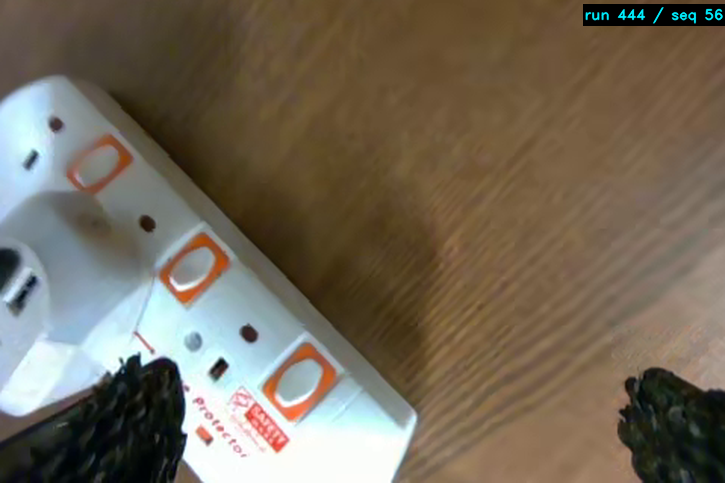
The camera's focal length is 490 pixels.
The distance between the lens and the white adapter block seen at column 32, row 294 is 14 centimeters.
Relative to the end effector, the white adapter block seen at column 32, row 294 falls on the left.
